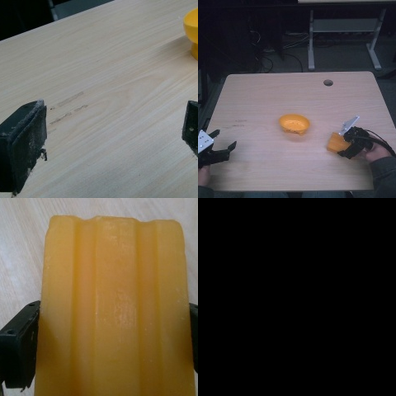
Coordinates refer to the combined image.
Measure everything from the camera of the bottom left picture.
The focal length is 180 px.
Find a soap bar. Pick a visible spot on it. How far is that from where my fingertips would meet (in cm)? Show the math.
Where the fingertips would meet: at (107, 307), depth: about 11.2 cm
Soap bar: at (113, 289), depth: about 7.9 cm
Ahead = object depth - fingertip depth = 7.9 - 11.2 = -3.3 cm
Right of the fingertips: about 0.0 cm
Down from the fingertips: about -1.0 cm
Total distance = sqrt(ahead^2 + right^2 + down^2) = sqrt((-3.3)^2 + 0.0^2 + (-1.0)^2) = 3.4 cm
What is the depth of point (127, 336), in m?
0.076
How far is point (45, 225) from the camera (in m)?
0.126
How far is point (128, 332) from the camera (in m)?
0.076
